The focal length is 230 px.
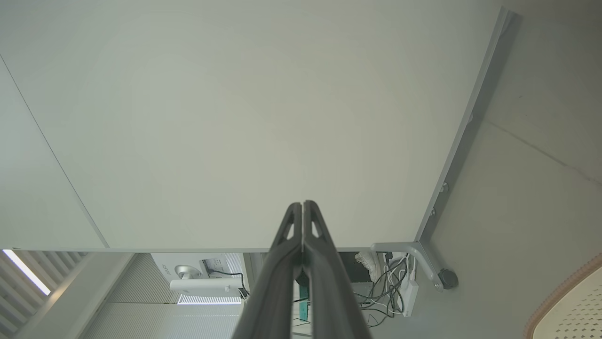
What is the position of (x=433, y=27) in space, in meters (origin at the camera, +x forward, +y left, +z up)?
(0.527, -0.312, 0.378)

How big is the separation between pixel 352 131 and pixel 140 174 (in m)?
0.65

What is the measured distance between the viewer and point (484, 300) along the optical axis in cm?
66.1

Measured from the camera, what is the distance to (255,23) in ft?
1.69

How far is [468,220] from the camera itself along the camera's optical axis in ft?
2.41

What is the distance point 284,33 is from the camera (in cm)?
52.7

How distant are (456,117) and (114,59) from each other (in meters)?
0.90

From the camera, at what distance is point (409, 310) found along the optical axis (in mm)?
1090

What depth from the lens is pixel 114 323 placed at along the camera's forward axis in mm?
2380

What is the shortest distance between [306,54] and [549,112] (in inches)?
21.93

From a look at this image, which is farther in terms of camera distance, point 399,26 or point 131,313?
point 131,313

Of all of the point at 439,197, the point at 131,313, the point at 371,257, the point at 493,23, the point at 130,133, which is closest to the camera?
the point at 493,23

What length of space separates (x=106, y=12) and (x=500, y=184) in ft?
3.44

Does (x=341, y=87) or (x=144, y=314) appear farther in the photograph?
(x=144, y=314)

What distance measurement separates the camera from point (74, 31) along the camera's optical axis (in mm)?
495

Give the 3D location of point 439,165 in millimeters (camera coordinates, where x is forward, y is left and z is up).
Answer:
(728, -443, 74)

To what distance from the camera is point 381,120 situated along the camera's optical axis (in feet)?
2.11

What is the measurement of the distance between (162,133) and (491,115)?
0.93 metres

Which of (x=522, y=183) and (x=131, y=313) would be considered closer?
(x=522, y=183)

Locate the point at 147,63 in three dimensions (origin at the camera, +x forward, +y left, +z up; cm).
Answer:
(54.3, 36.7, 30.1)

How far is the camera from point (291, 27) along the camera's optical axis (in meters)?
0.52

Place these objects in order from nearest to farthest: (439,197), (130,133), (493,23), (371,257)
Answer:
1. (493,23)
2. (130,133)
3. (439,197)
4. (371,257)

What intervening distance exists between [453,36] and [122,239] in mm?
1224
